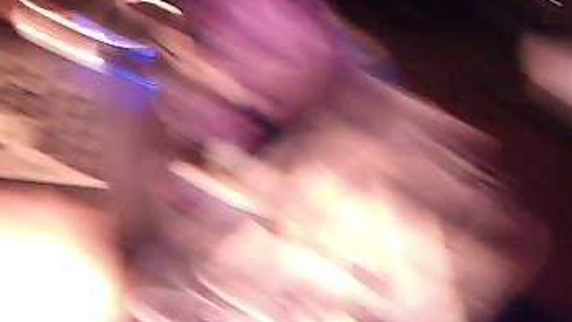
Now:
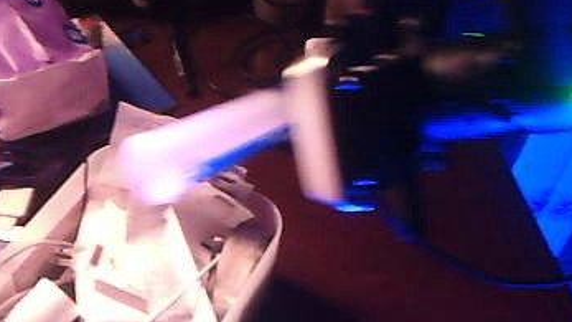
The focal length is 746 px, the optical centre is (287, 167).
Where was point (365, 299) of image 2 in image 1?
[568, 304]
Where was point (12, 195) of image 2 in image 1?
[226, 150]
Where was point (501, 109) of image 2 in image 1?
moved
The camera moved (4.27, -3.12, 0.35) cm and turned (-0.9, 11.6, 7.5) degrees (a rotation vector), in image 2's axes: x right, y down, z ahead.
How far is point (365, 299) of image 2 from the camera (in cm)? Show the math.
In image 1: (568, 304)
Lens distortion: small
With the camera's turn undone = (568, 304) rotated by (0.9, -11.6, -7.5) degrees = (419, 259)
Shift in x = 419 - 365 = 54 px
Pixels from centre = 419 - 287 = 132 px
Depth = (focal length * move right - pixels from centre * move ahead) / shift = (746 * 4.27 - 132 * 0.35) / 54 = (3185.42 - 46.2) / 54 = 3139.22 / 54 = 58.1 cm
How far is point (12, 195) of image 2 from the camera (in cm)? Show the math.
In image 1: (226, 150)
Lens distortion: small
With the camera's turn undone = (226, 150) rotated by (0.9, -11.6, -7.5) degrees = (67, 156)
Shift in x = 67 - 12 = 55 px
Pixels from centre = 67 - 287 = -220 px
Depth = (focal length * move right - pixels from centre * move ahead) / shift = (746 * 4.27 - (-220) * 0.35) / 55 = (3185.42 - (-77)) / 55 = 3262.42 / 55 = 59.3 cm
